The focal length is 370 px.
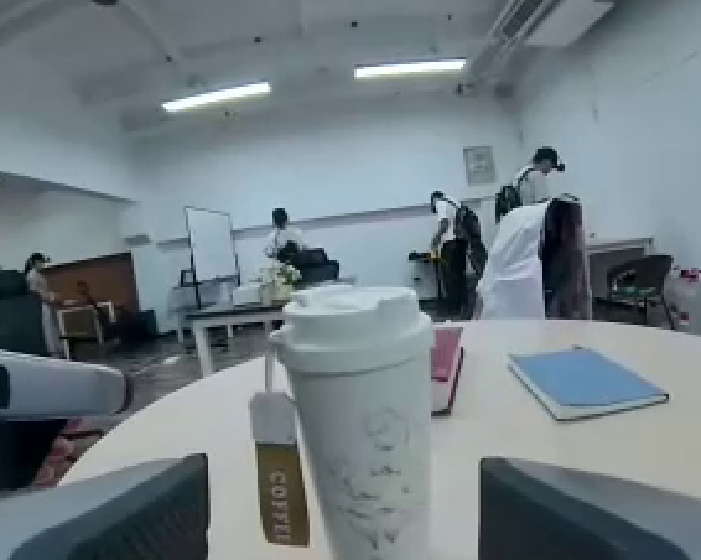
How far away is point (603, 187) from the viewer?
3.505 metres

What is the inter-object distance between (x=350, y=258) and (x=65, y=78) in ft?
14.542

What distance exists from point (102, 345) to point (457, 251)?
521.9 centimetres

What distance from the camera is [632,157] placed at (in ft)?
9.821

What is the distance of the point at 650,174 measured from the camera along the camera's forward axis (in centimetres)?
280.8

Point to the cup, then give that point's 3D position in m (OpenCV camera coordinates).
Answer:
(355, 434), at (0.003, 0.077, 0.179)

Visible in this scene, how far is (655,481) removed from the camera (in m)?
0.253

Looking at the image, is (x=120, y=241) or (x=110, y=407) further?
(x=120, y=241)

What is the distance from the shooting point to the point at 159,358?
13.427 ft

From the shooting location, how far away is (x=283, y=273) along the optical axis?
1.940 metres

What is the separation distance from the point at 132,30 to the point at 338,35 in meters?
2.297

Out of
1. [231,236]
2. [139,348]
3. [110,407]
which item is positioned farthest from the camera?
[231,236]

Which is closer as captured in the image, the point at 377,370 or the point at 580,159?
the point at 377,370

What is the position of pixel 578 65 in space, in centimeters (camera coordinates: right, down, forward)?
(256.8, -238.4, 351.1)

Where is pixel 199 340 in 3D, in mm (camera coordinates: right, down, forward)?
(-785, 319, 1848)

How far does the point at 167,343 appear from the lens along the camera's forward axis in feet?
15.873

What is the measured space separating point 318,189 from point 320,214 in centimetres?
35.3

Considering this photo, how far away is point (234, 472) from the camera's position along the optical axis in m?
0.385
